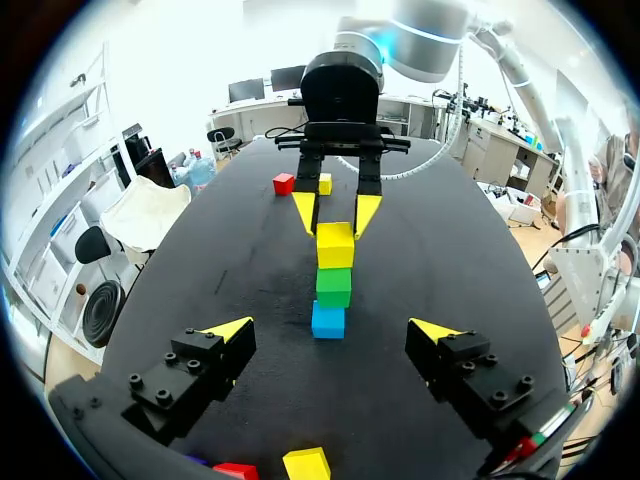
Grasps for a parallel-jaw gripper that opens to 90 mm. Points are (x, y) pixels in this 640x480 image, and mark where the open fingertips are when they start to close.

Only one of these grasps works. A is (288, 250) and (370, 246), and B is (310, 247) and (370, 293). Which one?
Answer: A

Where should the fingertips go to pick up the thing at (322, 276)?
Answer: [[299, 261], [365, 251]]

